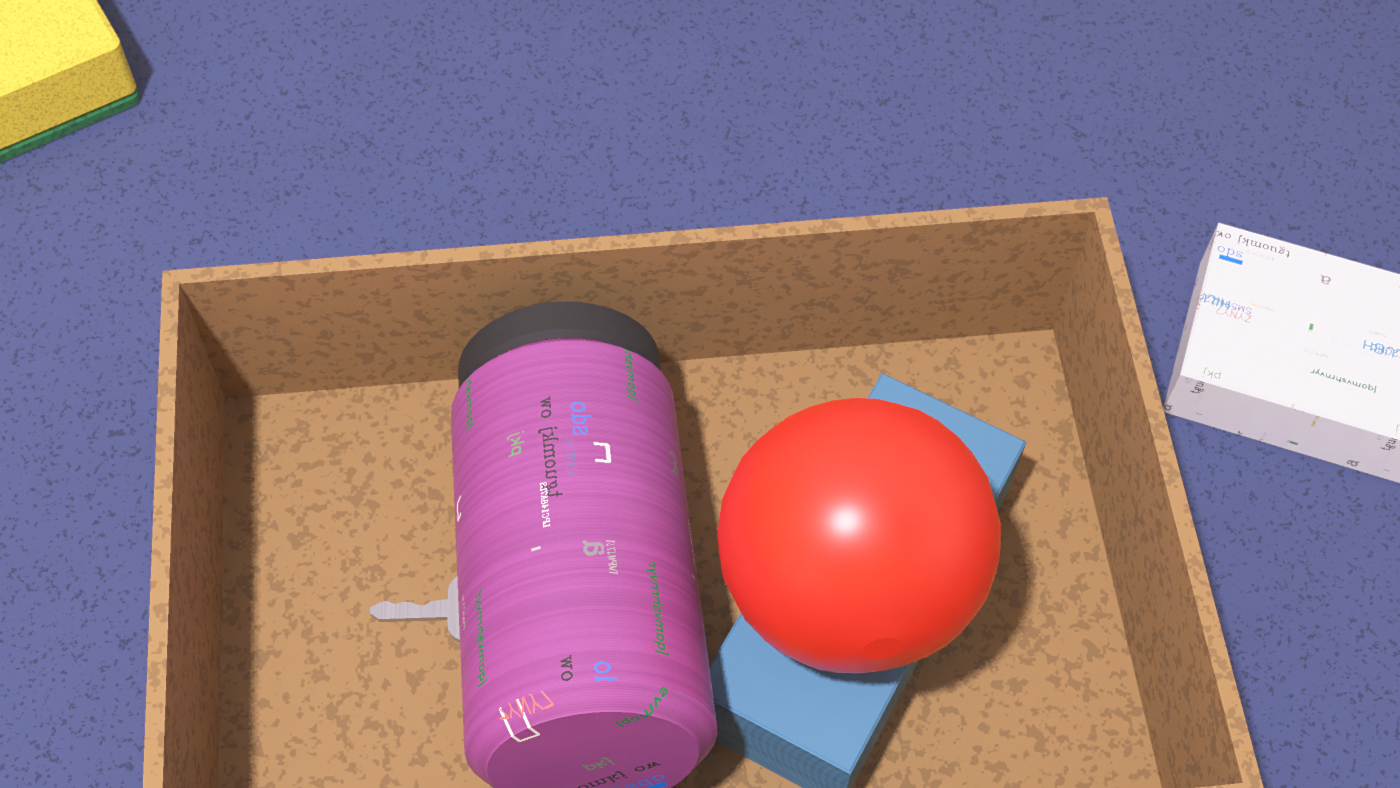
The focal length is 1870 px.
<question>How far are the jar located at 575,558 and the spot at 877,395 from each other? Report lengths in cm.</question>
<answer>About 13.3 cm.</answer>
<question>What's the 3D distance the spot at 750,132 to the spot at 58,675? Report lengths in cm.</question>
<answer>Roughly 31.3 cm.</answer>
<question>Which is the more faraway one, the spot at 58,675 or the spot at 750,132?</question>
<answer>That's the spot at 750,132.</answer>
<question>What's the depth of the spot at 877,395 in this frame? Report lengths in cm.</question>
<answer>60.9 cm or so.</answer>
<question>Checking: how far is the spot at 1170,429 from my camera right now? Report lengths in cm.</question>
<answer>The spot at 1170,429 sits about 64.8 cm away.</answer>
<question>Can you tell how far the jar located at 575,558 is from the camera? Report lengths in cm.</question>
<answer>I'd say 52.5 cm.</answer>
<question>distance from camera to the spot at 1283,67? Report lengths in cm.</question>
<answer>It's about 72.9 cm away.</answer>
